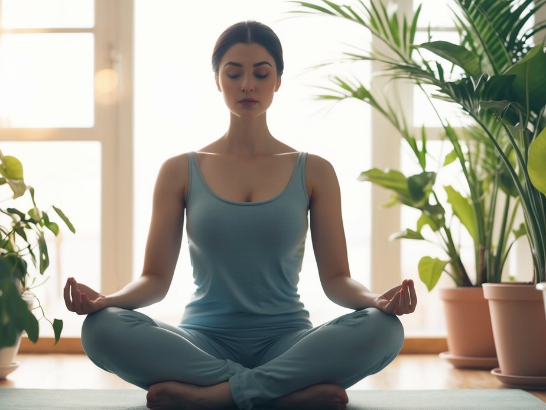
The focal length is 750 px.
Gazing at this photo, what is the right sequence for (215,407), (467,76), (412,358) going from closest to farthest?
(215,407) → (467,76) → (412,358)

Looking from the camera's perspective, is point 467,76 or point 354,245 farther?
point 354,245

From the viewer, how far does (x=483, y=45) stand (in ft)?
8.24

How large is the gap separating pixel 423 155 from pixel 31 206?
1.74 meters

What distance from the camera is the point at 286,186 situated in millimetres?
2139

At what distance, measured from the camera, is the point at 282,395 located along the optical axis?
5.96 feet

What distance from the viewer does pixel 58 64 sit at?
3210 mm

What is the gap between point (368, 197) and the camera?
320cm

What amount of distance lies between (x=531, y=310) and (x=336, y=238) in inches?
27.5

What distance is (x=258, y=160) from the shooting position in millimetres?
2201

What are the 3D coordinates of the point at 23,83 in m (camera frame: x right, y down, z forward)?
(-1.08, -0.53, 3.21)

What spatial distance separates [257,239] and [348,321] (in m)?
0.36

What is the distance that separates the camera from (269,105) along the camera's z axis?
2.14 meters

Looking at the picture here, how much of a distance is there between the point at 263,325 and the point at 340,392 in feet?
1.00

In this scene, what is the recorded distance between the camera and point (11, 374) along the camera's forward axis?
8.34 ft

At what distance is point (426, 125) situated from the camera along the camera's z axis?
3167 millimetres

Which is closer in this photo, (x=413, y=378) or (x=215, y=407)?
(x=215, y=407)

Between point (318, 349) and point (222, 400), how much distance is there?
0.26 meters

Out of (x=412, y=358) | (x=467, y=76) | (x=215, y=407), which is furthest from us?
(x=412, y=358)

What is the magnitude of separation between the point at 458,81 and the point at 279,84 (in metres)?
0.52

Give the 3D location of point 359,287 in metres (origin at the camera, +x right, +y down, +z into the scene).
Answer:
(0.23, 0.22, 1.99)

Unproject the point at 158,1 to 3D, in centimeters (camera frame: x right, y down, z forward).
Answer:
(-50, -89, 326)

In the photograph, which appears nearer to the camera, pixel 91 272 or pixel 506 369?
pixel 506 369
